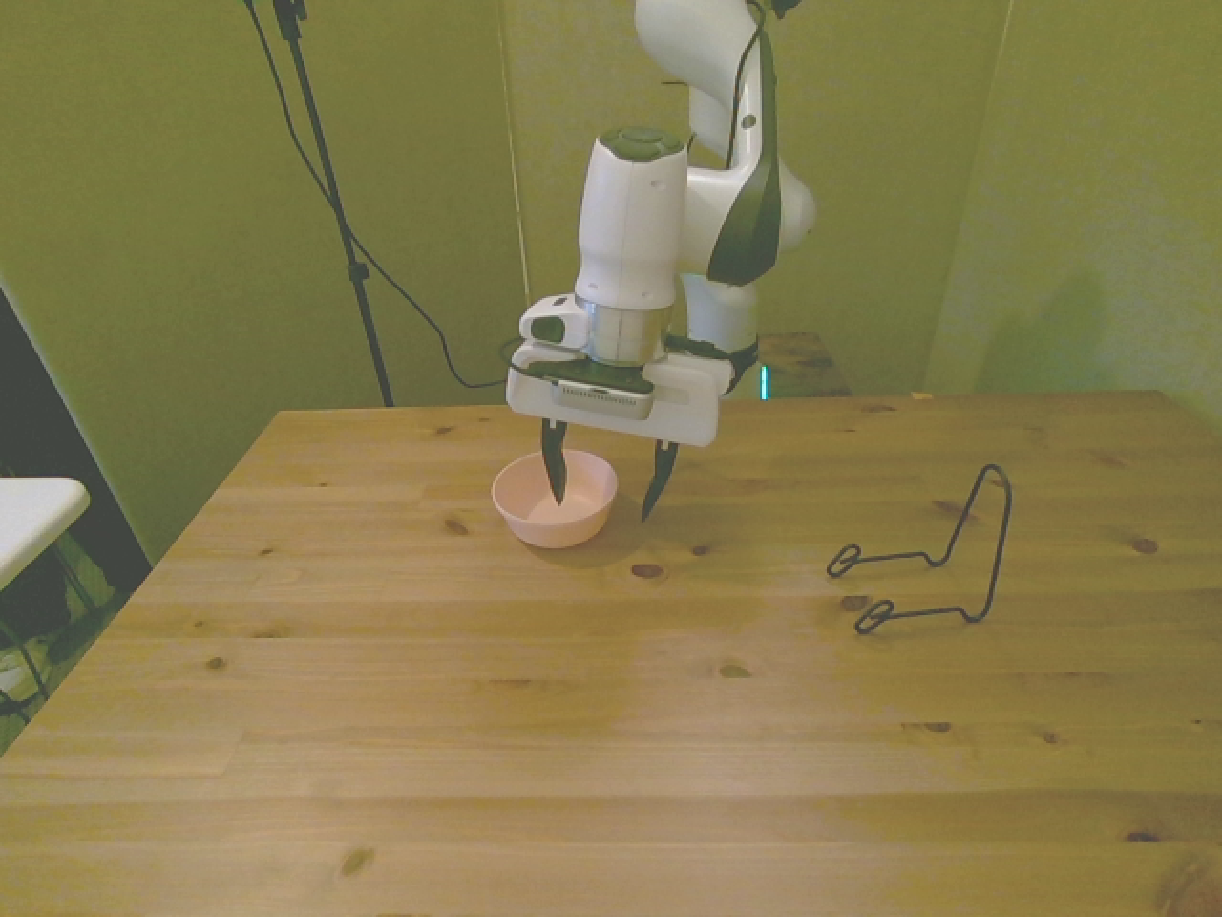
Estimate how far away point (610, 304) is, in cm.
61.6
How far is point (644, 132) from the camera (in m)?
0.60
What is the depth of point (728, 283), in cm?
69.4
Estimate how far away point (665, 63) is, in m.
0.75
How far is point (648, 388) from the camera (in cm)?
67.3
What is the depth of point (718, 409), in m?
0.67
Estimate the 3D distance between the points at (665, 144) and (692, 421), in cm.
23.0
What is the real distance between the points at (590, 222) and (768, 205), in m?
0.16
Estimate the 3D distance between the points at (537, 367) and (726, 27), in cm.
35.9
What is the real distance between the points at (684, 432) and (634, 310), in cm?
12.3
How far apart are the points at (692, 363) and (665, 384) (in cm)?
3.0
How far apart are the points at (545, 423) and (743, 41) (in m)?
0.40
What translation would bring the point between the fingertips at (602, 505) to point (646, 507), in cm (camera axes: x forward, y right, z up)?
-2.4, 4.3, 0.0
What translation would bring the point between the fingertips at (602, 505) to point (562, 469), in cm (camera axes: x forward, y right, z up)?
-2.2, -3.9, 3.7
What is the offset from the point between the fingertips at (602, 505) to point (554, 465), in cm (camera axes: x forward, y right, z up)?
-2.2, -4.6, 4.0
